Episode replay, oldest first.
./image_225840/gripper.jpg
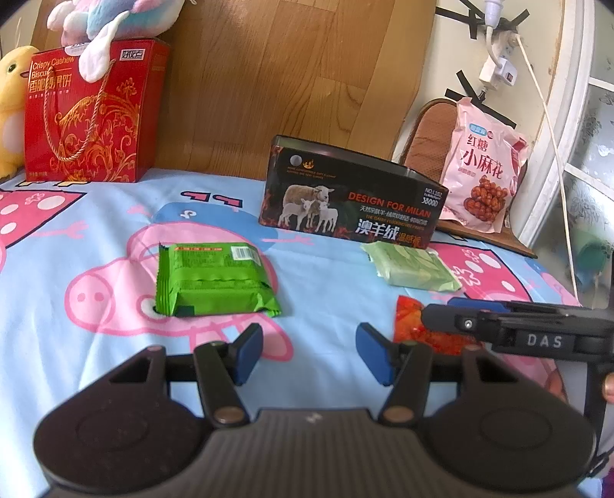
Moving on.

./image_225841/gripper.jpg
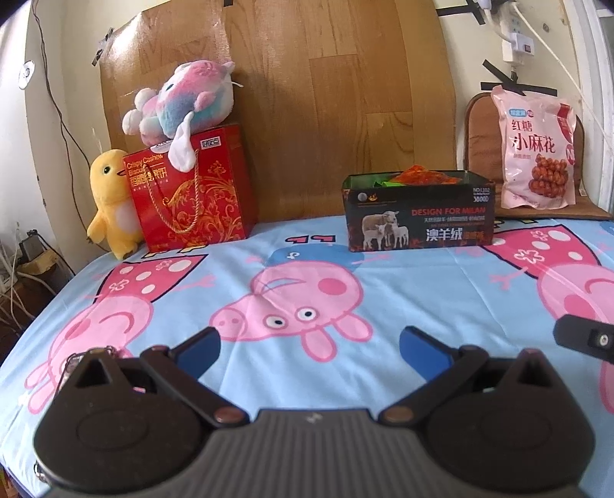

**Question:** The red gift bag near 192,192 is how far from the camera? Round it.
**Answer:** 43 cm

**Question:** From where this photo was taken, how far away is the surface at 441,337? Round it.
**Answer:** 21 cm

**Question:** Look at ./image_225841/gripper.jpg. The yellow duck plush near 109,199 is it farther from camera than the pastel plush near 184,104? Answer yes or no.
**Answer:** Yes

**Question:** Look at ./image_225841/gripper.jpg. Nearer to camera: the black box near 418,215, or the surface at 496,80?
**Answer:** The black box near 418,215

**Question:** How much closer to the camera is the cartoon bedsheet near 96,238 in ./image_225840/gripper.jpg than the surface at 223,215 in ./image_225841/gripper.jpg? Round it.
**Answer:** 26 cm

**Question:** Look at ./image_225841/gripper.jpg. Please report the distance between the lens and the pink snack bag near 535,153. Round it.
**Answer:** 37 cm

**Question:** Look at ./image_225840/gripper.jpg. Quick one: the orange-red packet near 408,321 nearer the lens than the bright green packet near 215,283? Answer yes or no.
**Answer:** No

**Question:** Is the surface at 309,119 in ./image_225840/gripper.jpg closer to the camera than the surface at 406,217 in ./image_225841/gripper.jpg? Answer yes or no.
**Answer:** No

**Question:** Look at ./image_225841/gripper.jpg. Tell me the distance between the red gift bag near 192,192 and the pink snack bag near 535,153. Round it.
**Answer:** 60 cm

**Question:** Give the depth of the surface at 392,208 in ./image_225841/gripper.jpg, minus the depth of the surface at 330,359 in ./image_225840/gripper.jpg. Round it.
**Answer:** 17 cm

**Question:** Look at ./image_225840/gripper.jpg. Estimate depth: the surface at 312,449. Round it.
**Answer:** 5 cm

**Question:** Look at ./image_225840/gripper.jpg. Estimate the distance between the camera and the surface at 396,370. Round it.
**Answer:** 9 cm

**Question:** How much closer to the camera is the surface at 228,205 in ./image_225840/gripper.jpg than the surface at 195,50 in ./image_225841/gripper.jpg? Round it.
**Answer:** 10 cm

